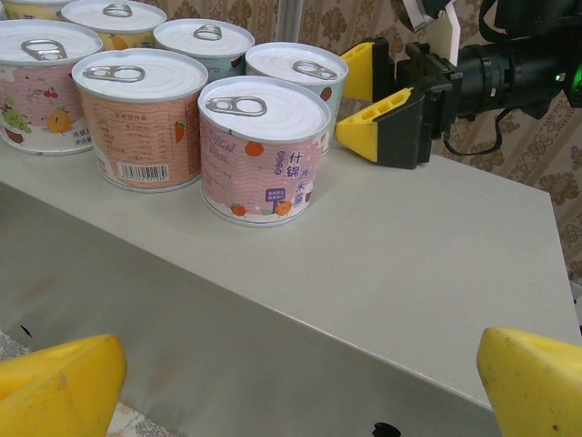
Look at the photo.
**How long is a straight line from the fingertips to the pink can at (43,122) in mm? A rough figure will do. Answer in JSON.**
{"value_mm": 226}

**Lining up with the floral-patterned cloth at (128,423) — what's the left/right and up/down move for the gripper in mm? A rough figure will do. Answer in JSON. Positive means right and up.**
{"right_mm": -206, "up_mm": -342}

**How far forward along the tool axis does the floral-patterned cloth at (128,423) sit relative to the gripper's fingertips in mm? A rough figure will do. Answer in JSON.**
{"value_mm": 207}

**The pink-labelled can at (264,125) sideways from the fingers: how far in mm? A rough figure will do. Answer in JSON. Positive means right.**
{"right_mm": -18}

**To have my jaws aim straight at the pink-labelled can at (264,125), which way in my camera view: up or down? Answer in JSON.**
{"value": "up"}

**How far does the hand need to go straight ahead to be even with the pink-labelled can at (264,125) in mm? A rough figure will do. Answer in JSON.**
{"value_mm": 122}

